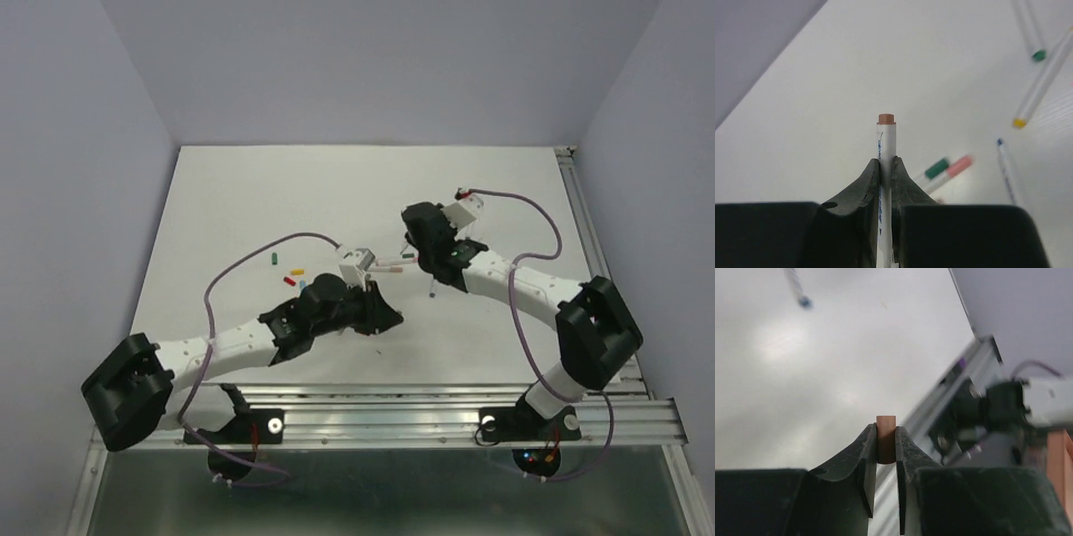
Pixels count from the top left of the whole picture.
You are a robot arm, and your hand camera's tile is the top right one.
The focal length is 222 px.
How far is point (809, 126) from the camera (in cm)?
41.0
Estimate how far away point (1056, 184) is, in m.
0.211
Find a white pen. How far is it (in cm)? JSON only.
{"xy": [886, 139], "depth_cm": 13.6}
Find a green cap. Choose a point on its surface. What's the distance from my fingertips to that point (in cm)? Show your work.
Where the fingertips would meet: at (887, 163), depth ≈ 14.9 cm
Green cap: at (938, 166), depth ≈ 26.7 cm
Forward = object depth - fingertip depth = 26.7 - 14.9 = 11.8 cm
Right of the fingertips ≈ 5.7 cm
Down from the fingertips ≈ 1.8 cm
Distance = sqrt(forward^2 + right^2 + down^2) = sqrt(11.8^2 + 5.7^2 + 1.8^2) = 13.2 cm
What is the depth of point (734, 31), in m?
0.426
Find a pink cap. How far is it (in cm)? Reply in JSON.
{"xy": [961, 163], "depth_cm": 25.5}
